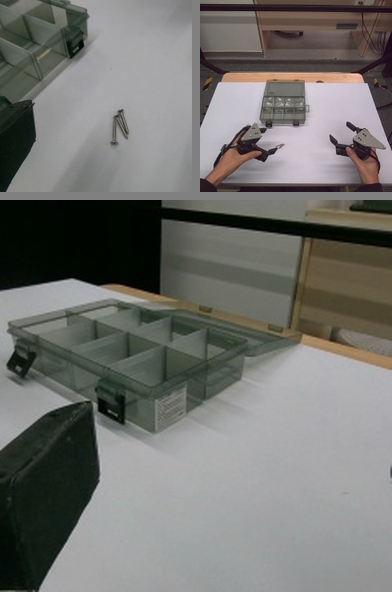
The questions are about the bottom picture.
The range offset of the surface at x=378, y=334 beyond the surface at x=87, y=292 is 68 cm.
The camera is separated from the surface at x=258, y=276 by 151 cm.
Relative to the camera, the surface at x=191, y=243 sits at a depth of 166 cm.
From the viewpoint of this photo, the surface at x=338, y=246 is 126 cm away.
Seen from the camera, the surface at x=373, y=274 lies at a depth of 123 cm.
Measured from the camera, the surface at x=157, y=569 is 17 cm away.
